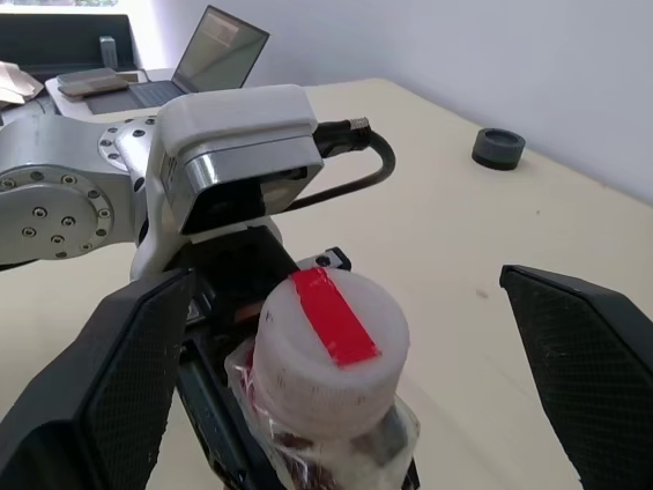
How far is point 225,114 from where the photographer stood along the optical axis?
128mm

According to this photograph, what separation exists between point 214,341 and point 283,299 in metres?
0.046

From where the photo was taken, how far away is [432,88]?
843mm

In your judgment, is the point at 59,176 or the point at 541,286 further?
the point at 59,176

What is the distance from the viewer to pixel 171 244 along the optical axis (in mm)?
171

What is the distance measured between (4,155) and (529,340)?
0.744ft

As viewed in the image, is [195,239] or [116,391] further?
[195,239]

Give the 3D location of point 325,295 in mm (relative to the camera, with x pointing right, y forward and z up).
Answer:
(0, 123, -13)

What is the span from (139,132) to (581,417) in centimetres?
22.0

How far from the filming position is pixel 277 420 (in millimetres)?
121

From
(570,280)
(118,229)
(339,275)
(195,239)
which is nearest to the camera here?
(570,280)

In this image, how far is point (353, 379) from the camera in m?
0.109

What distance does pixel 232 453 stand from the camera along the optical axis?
0.452 feet

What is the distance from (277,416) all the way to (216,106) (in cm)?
8.7

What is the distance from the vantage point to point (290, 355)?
110 mm

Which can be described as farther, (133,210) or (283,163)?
(133,210)

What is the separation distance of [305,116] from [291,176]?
0.061 feet

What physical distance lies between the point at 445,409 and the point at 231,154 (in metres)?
0.255

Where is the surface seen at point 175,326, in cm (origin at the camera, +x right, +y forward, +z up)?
(-3.0, 8.8, -1.6)

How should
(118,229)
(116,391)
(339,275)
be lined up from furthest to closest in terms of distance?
(118,229), (339,275), (116,391)

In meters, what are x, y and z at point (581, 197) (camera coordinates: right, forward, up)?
(0.330, 0.602, 0.062)

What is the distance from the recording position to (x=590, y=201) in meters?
0.597

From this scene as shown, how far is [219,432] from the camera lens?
0.462ft
